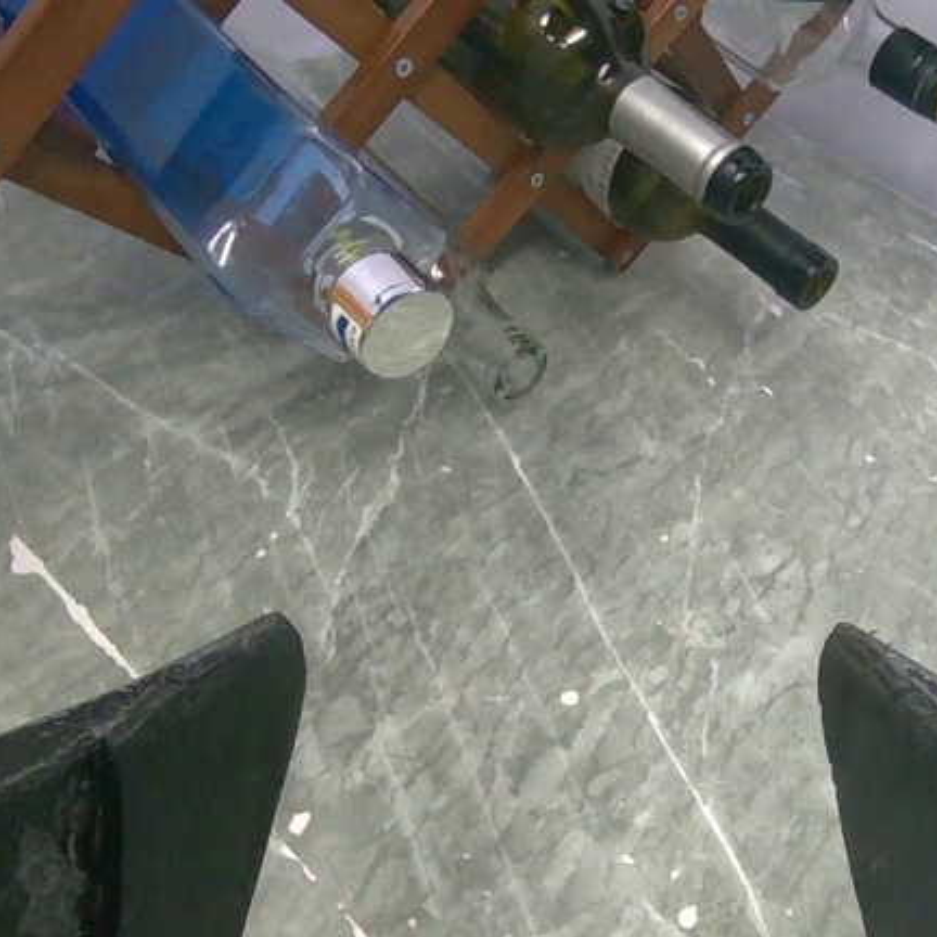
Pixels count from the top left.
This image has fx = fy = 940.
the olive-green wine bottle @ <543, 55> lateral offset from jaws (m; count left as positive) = 0.02
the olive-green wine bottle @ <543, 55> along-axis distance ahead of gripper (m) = 0.32
